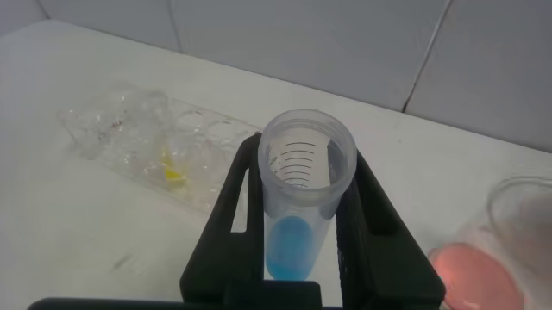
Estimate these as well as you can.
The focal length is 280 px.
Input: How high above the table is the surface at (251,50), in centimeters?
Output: It's 4.2 cm up.
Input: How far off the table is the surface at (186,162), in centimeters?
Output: Its height is 4.9 cm.
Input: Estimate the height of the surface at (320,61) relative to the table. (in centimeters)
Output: Its height is 5.0 cm.
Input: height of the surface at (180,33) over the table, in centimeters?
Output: Its height is 4.4 cm.
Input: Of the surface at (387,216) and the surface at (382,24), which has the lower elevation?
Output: It's the surface at (382,24).
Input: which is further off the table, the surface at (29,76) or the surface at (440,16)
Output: The surface at (440,16) is higher.
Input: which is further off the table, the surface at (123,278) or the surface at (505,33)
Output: It's the surface at (505,33).
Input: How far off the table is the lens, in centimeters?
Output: The camera is at 26.1 cm.
